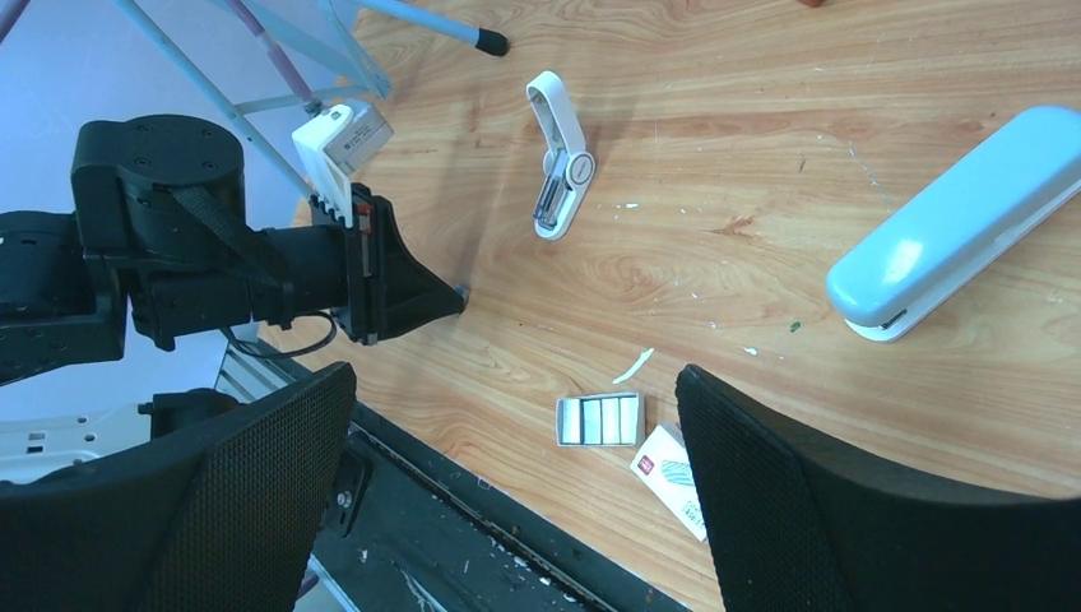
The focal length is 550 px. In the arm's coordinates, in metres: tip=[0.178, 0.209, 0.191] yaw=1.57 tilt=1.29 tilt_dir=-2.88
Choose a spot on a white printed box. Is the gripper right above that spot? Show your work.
White printed box: pixel (676, 478)
Where the gripper would land: (757, 427)
Gap right in the picture ≈ -0.038 m
Gap up in the picture ≈ -0.025 m
Picture right, in the arm's axes = (cos(yaw), sin(yaw)) = (cos(1.57), sin(1.57)) = (0.001, 1.000)
Picture up, in the arm's axes = (-sin(yaw), cos(yaw)) = (-1.000, 0.001)
Move = gap right * picture right + gap up * picture up = -0.038 * (0.001, 1.000) + (-0.025) * (-1.000, 0.001) = (0.025, -0.038) m
Target = tip + move = (0.178, 0.209) + (0.025, -0.038) = (0.203, 0.171) m
Distance to move = sqrt(0.025^2 + (-0.038)^2) = 0.045 m
Lined up (within 0.02 m)? 0.045 >= 0.02, so no
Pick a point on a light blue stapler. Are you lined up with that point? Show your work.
Light blue stapler: pixel (956, 223)
Where the gripper would land: (757, 427)
Gap right in the picture ≈ 0.100 m
Gap up in the picture ≈ 0.065 m
Picture right, in the arm's axes = (cos(yaw), sin(yaw)) = (cos(1.57), sin(1.57)) = (0.001, 1.000)
Picture up, in the arm's axes = (-sin(yaw), cos(yaw)) = (-1.000, 0.001)
Move = gap right * picture right + gap up * picture up = 0.100 * (0.001, 1.000) + 0.065 * (-1.000, 0.001) = (-0.065, 0.100) m
Target = tip + move = (0.178, 0.209) + (-0.065, 0.100) = (0.113, 0.309) m
Distance to move = sqrt((-0.065)^2 + 0.100^2) = 0.119 m
Lined up (within 0.02 m)? 0.119 >= 0.02, so no
